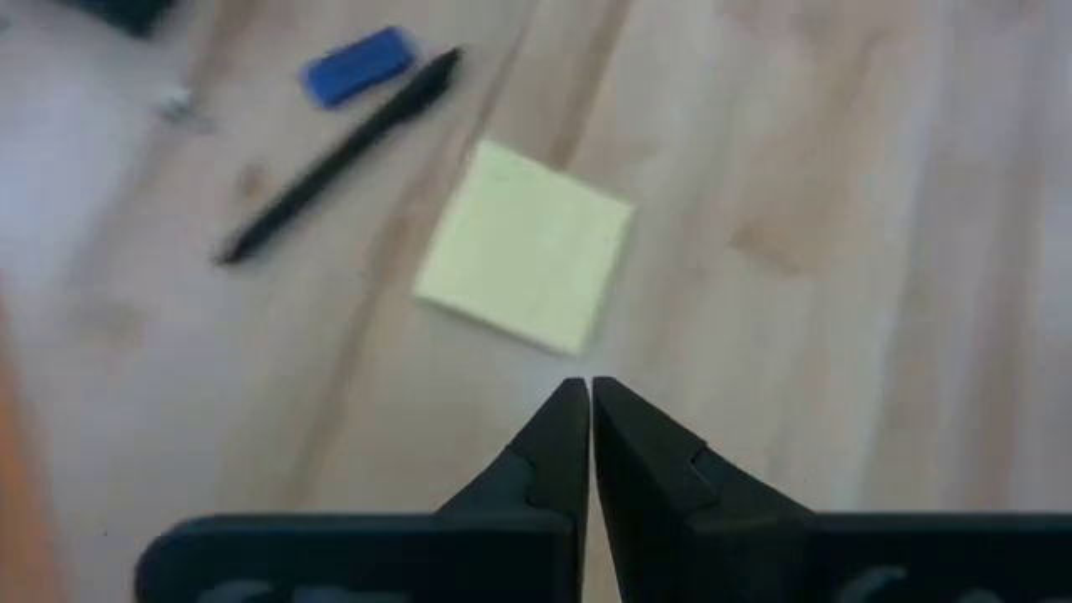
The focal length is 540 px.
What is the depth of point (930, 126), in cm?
29.1
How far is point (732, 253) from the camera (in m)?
0.26
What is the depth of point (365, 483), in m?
0.21
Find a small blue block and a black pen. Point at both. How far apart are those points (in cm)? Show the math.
Small blue block: pixel (359, 66), depth: about 24.3 cm
Black pen: pixel (429, 84), depth: about 24.7 cm
Offset across the image: about 3.2 cm
Depth offset = 24.7 - 24.3 = 0.4 cm
Distance = sqrt(offset across the image^2 + depth offset^2) = sqrt(3.2^2 + 0.4^2) = 3.2 cm
